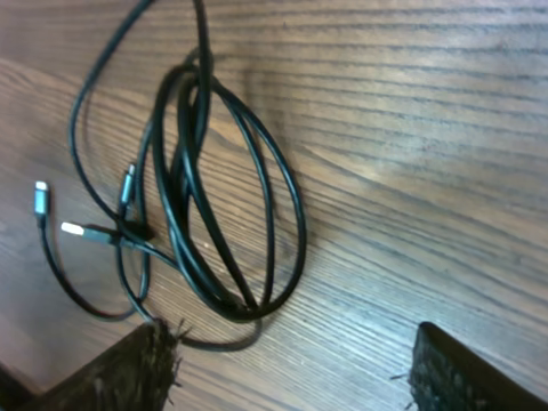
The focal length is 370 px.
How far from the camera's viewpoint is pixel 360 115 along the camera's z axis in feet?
0.60

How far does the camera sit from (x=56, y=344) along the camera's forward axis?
39.0 centimetres

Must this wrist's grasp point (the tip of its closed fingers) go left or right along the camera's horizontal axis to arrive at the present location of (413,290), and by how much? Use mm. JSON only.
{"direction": "right", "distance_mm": 67}

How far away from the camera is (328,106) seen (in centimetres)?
19.0

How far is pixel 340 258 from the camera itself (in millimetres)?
205

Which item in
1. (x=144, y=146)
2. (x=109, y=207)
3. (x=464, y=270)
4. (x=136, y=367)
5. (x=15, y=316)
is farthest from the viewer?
(x=15, y=316)

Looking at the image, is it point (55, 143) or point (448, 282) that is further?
point (55, 143)

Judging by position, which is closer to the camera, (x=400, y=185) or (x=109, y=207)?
(x=400, y=185)

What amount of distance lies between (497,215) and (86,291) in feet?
1.08

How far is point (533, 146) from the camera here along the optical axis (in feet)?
0.48

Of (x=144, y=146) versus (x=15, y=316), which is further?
(x=15, y=316)

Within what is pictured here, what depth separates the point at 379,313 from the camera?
0.658 ft

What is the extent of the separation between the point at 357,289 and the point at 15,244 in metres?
0.35

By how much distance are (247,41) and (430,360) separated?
182 mm

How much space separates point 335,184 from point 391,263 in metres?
0.05

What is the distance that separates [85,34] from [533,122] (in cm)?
28.3

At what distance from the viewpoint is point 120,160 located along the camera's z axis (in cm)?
27.8

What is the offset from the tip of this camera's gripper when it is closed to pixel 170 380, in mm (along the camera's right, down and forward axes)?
(-32, 10, 1)

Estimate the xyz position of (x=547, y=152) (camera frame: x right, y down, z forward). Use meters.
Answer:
(0.114, -0.022, 0.146)

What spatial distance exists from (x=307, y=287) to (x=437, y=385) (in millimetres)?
142

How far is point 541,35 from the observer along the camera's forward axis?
0.14m

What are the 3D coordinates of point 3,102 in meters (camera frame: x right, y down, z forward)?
(-0.236, -0.091, 0.338)

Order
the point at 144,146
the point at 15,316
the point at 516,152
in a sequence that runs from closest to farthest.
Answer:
the point at 516,152
the point at 144,146
the point at 15,316

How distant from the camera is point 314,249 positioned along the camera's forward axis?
0.21 meters

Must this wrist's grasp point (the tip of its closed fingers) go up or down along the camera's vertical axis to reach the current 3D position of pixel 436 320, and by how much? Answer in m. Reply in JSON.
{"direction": "down", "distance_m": 0.025}

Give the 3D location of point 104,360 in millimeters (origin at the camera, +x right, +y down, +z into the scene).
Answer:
(-32, 29, 72)

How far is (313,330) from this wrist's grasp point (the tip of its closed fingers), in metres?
0.14
